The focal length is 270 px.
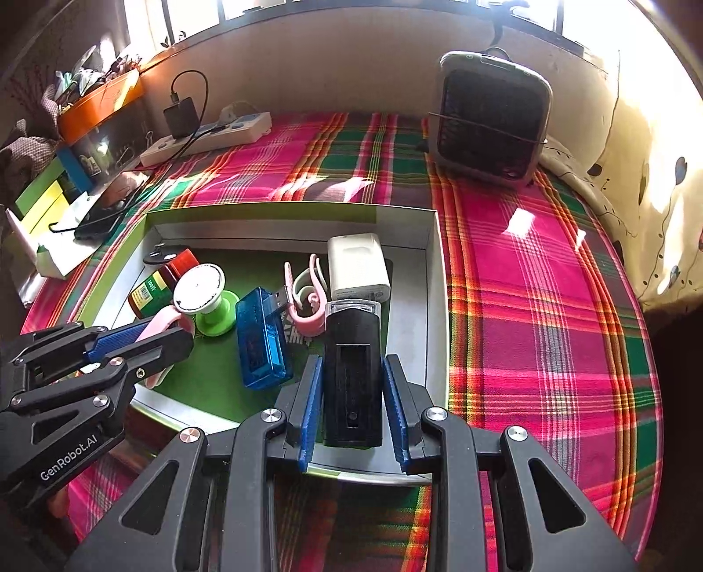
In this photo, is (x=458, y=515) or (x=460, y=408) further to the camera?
(x=460, y=408)

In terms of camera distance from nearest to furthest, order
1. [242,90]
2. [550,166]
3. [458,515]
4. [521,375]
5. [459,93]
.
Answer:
[458,515] < [521,375] < [459,93] < [550,166] < [242,90]

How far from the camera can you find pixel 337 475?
0.267 feet

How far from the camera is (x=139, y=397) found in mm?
127

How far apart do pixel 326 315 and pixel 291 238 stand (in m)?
0.080

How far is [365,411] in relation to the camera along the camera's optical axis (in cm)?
10.4

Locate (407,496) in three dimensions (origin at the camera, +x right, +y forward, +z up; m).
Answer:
(0.028, 0.100, -0.095)

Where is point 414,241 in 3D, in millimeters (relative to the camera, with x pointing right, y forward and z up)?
(44, 176, 36)

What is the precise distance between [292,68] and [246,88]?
0.099m

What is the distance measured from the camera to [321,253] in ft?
0.607

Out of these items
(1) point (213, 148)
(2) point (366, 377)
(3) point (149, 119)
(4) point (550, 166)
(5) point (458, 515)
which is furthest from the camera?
(3) point (149, 119)

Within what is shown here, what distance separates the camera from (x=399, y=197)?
22.3 centimetres

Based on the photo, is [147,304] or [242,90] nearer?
[147,304]

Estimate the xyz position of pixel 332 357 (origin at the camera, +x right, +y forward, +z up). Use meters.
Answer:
(-0.007, 0.112, -0.026)

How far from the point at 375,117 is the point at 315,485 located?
44.6cm

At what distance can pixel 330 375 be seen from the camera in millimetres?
110

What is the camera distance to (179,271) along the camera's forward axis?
0.150 metres

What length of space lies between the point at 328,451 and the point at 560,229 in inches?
10.75

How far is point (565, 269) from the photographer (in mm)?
172

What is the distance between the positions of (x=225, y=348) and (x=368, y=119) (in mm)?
376

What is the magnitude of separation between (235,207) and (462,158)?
8.31 inches

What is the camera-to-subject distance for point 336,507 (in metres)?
0.099
